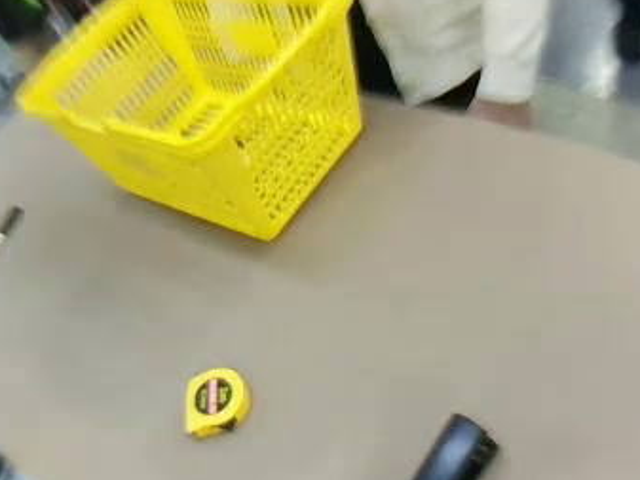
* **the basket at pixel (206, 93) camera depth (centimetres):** 94
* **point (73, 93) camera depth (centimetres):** 81
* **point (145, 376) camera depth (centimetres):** 69
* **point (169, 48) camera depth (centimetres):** 90
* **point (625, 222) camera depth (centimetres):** 61
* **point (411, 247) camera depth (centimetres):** 67
